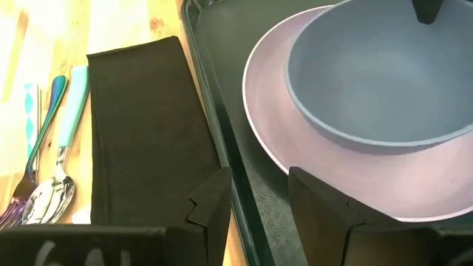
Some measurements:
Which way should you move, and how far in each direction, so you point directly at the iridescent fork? Translate 8.6 inches left and 3.1 inches down.
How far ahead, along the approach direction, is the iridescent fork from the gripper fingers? 3.9 inches more.
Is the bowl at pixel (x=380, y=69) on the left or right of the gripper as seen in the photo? The bowl? right.
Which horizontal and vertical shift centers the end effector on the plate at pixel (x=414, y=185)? Move 6.1 inches right and 2.5 inches down.
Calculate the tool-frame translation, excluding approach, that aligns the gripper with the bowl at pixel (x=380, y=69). Move the gripper 5.1 inches right and 1.4 inches up.
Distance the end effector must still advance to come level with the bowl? 5.7 inches more.
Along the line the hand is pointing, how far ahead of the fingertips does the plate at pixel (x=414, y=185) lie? Still 3.7 inches.
